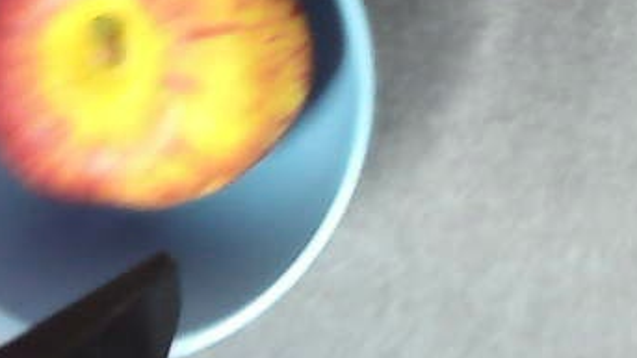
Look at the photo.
Nudging the apple sideways with fingers on its left side in the camera's view: toward the gripper or away from the gripper?
Answer:
toward the gripper
From the camera's perspective, should a hand pushing the apple sideways toward the gripper start on its right or left side?
Answer:
left
